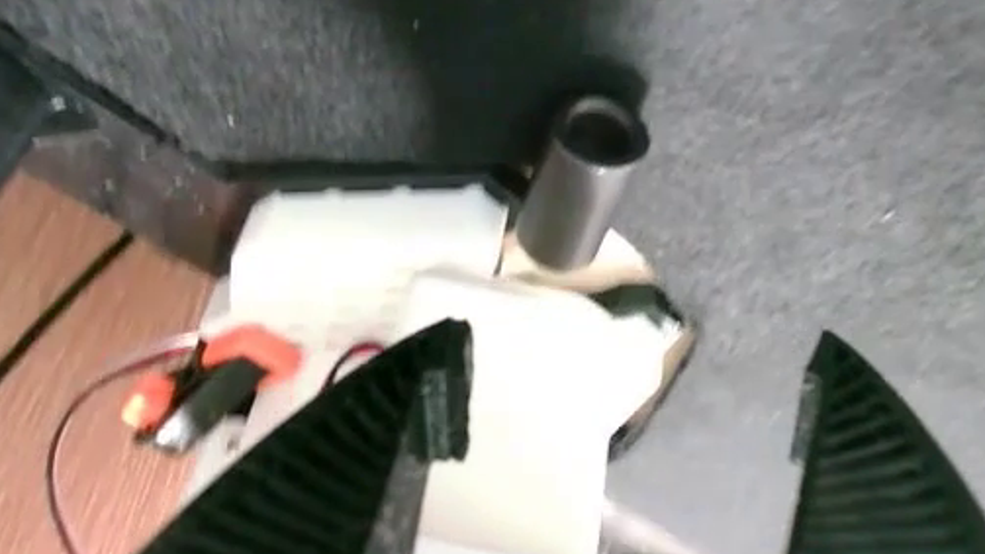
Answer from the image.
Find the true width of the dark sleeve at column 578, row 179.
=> The true width of the dark sleeve at column 578, row 179 is 1.6 cm.
